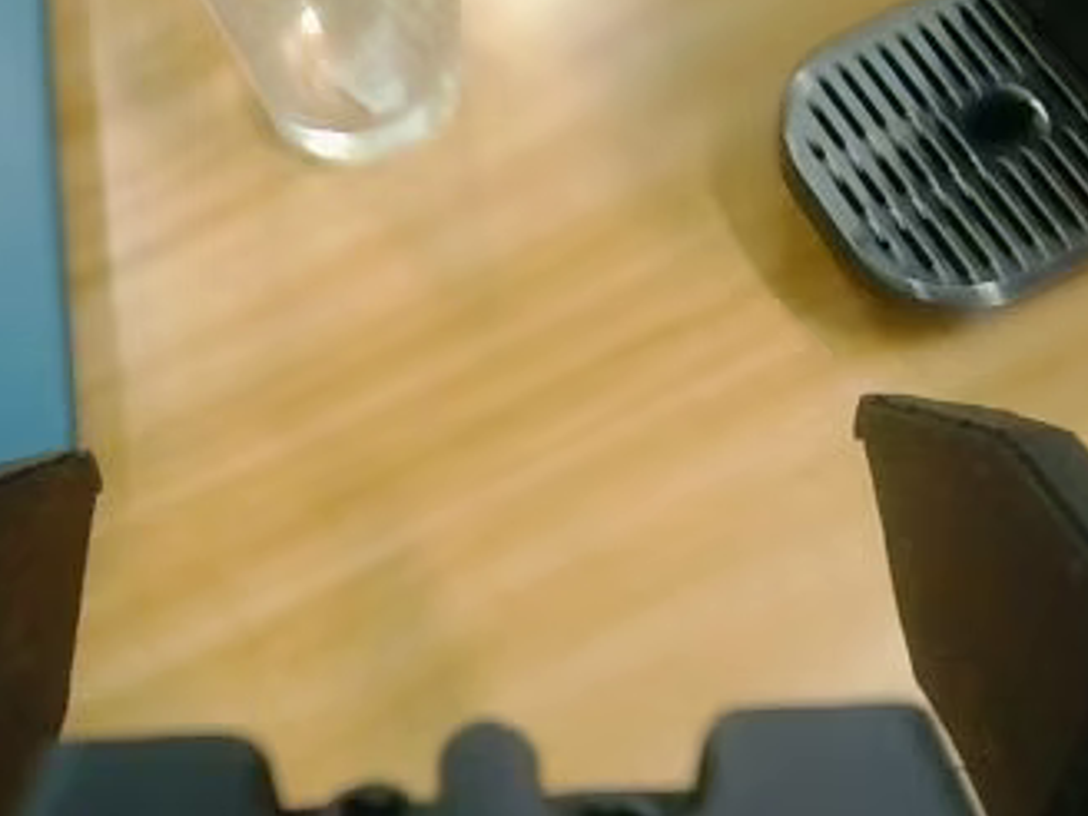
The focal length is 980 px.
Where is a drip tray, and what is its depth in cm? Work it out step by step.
Position in the image: (960, 174)
Opposite edges: (847, 36), (1049, 278)
Size in pixels = √((1049 − 847)² + (278 − 36)²) = 315 px
Real size ≈ 8.4 cm
Distance from the camera = focal length × real size / size in pixels = 980 × 8.4 / 315 = 26.1 cm
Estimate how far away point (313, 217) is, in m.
0.298
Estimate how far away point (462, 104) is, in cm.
30.3
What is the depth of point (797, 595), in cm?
25.0
